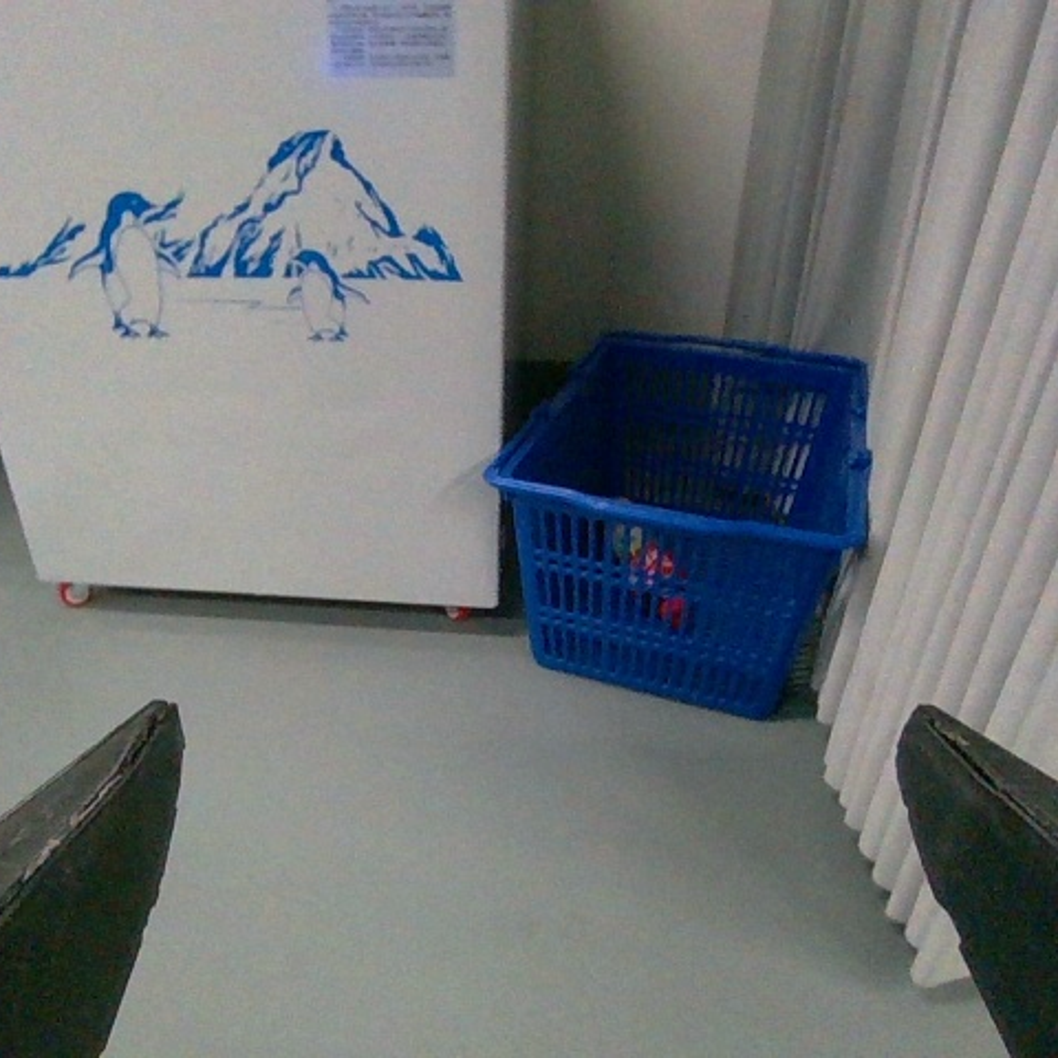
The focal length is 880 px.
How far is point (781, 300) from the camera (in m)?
1.027
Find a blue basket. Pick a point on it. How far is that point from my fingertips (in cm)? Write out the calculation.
Where the fingertips would meet: pixel (530, 737), depth: about 10.0 cm
Blue basket: pixel (688, 486), depth: about 111.0 cm
Forward = object depth - fingertip depth = 111.0 - 10.0 = 101.0 cm
Right of the fingertips: about 27.9 cm
Down from the fingertips: about -9.1 cm
Straight-line distance = sqrt(forward^2 + right^2 + down^2) = sqrt(101.0^2 + 27.9^2 + (-9.1)^2) = 105.2 cm
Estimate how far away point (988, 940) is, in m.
0.086
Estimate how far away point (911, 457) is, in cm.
68.4
